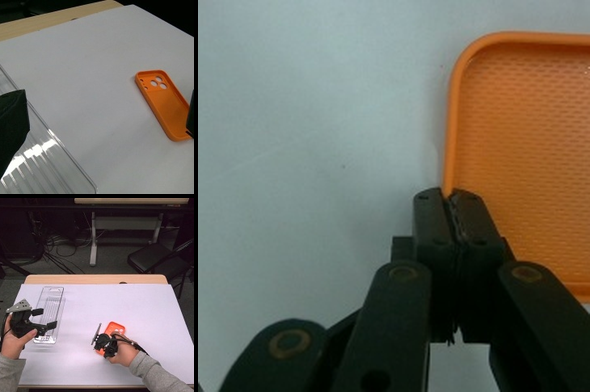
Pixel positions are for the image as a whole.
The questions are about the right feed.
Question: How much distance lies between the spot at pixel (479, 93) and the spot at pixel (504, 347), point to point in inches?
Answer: 2.7 in

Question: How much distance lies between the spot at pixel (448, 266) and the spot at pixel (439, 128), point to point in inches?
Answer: 2.0 in

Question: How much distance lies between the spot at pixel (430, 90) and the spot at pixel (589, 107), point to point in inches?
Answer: 1.9 in

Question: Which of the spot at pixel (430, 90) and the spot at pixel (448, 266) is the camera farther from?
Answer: The spot at pixel (430, 90)

